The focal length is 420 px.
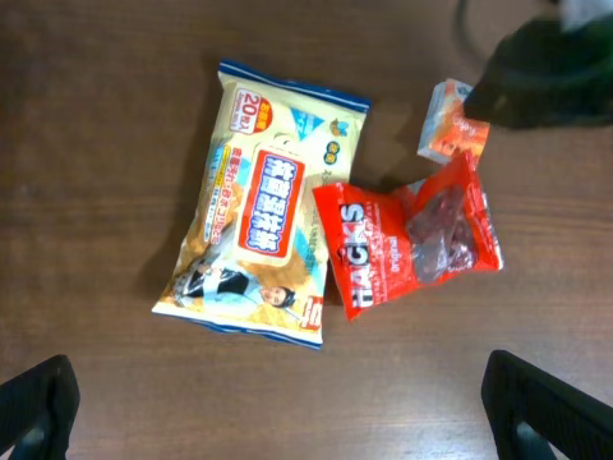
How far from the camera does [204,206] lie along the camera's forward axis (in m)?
0.326

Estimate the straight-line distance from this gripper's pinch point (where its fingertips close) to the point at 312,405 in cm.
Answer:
28.1

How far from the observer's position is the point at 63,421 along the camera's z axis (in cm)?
8.7

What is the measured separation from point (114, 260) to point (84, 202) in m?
0.056

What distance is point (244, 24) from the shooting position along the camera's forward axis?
39.2cm

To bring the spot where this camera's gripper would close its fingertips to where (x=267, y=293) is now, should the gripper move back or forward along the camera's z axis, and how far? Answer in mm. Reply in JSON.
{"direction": "forward", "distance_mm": 227}

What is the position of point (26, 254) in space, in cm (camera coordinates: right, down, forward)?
(-23.1, 2.0, 32.6)

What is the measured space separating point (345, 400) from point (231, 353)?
106mm

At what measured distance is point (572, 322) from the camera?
0.408 metres

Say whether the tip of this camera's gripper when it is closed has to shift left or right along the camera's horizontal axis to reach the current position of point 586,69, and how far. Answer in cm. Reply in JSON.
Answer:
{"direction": "right", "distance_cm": 17.7}

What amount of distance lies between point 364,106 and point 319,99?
1.69 inches

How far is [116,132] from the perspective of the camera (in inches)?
13.97

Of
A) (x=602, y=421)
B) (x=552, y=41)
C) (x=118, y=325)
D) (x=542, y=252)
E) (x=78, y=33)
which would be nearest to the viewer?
(x=602, y=421)

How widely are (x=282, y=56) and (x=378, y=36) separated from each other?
0.331ft

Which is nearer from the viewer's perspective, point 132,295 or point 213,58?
point 132,295

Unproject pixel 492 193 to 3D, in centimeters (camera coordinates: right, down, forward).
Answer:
(18.0, -3.5, 41.2)

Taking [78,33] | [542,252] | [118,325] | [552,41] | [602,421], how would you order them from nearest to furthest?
[602,421] < [552,41] < [118,325] < [78,33] < [542,252]

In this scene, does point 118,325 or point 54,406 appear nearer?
point 54,406

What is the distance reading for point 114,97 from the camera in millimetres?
359

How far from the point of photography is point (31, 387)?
2.98 inches

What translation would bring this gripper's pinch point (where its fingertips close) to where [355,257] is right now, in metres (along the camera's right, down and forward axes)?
(0.045, -0.012, 0.240)

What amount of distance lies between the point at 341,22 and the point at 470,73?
14.1 centimetres

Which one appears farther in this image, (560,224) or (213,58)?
(560,224)

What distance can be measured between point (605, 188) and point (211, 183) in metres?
0.397

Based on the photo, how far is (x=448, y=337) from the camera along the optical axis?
0.383m

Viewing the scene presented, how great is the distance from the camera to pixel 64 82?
13.88 inches

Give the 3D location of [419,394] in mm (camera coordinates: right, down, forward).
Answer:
(99, 145, 370)
